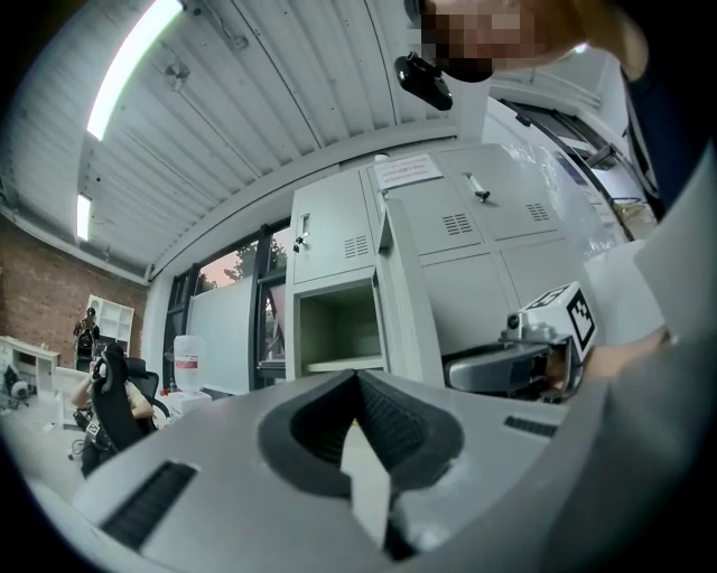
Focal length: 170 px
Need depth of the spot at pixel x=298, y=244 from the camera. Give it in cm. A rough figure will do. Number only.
54
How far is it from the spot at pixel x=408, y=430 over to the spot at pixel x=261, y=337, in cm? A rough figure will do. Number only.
161
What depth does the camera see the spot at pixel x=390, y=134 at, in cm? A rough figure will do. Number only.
116
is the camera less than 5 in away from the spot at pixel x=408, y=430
Yes.
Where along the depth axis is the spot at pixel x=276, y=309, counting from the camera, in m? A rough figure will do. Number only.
1.49
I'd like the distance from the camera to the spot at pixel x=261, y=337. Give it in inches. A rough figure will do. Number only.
53
